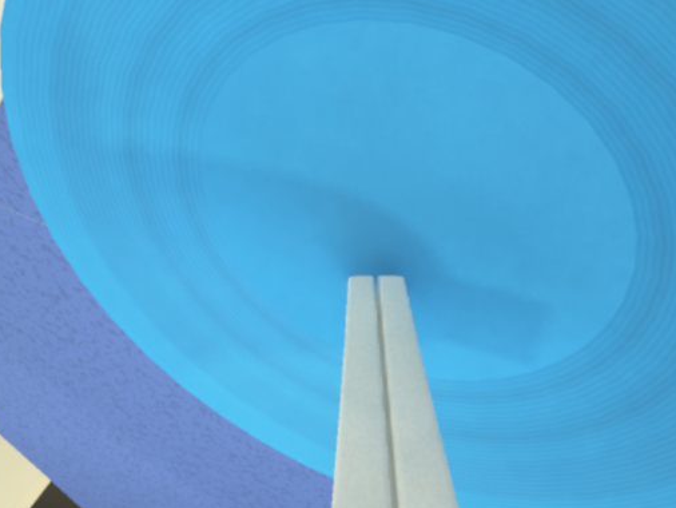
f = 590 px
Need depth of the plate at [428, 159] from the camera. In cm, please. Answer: 11.3 cm.
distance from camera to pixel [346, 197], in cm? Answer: 12.7 cm.
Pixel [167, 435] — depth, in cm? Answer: 26.9 cm.
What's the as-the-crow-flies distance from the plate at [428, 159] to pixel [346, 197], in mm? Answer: 22 mm.
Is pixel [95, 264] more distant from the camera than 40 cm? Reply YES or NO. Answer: NO.
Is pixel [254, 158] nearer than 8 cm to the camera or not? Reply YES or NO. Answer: NO.
